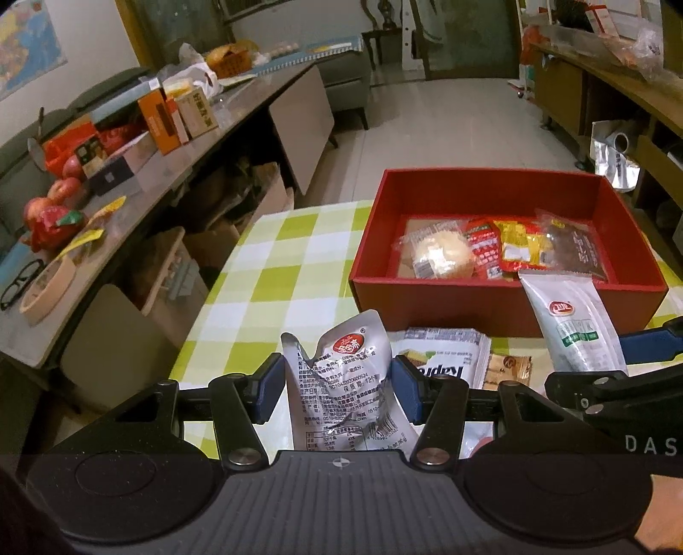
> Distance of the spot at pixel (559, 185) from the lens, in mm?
Depth: 295 mm.
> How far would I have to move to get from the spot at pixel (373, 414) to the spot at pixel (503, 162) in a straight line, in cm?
About 106.4 cm apart.
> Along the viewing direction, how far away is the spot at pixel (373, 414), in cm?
Roughly 13.7 cm from the viewpoint.
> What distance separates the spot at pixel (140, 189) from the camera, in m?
Approximately 0.398 m.
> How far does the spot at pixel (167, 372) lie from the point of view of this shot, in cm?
Somewhere near 34.6 cm.
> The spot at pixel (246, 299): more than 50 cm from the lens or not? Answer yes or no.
No.
